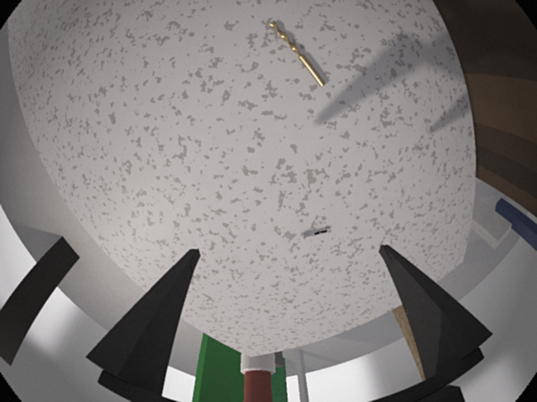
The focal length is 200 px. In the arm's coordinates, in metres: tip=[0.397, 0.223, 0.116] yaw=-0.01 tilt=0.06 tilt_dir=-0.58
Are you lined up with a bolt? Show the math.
Bolt: pixel (314, 234)
Spot straight below the gripper: (281, 194)
Error right in the picture ≈ 0.031 m
Error up in the picture ≈ -0.042 m
Picture right, in the arm's axes = (cos(yaw), sin(yaw)) = (cos(-0.01), sin(-0.01)) = (1.000, -0.010)
Picture up, in the arm's axes = (-sin(yaw), cos(yaw)) = (0.010, 1.000)
Move = error right * picture right + error up * picture up = 0.031 * (1.000, -0.010) + (-0.042) * (0.010, 1.000) = (0.031, -0.042) m
Target = tip + move = (0.397, 0.223) + (0.031, -0.042) = (0.428, 0.181) m
Distance to move = sqrt(0.031^2 + (-0.042)^2) = 0.052 m
Lined up (within 0.02 m)? 0.052 >= 0.02, so no
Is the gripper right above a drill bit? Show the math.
Drill bit: pixel (300, 56)
Spot straight below the gripper: (281, 194)
Error right in the picture ≈ 0.014 m
Error up in the picture ≈ 0.113 m
Picture right, in the arm's axes = (cos(yaw), sin(yaw)) = (cos(-0.01), sin(-0.01)) = (1.000, -0.010)
Picture up, in the arm's axes = (-sin(yaw), cos(yaw)) = (0.010, 1.000)
Move = error right * picture right + error up * picture up = 0.014 * (1.000, -0.010) + 0.113 * (0.010, 1.000) = (0.015, 0.113) m
Target = tip + move = (0.397, 0.223) + (0.015, 0.113) = (0.412, 0.336) m
Distance to move = sqrt(0.015^2 + 0.113^2) = 0.114 m
Lined up (within 0.02 m)? 0.114 >= 0.02, so no
